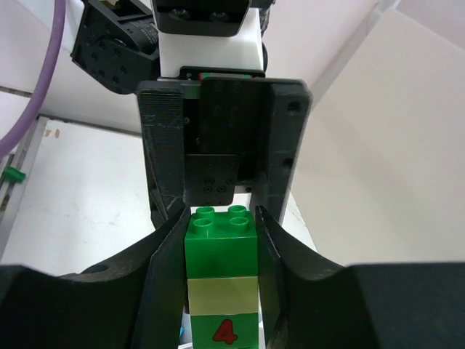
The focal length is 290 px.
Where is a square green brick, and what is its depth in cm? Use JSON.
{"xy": [220, 243], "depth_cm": 12.4}
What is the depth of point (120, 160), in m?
0.702
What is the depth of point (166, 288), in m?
0.088
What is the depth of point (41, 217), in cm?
51.9
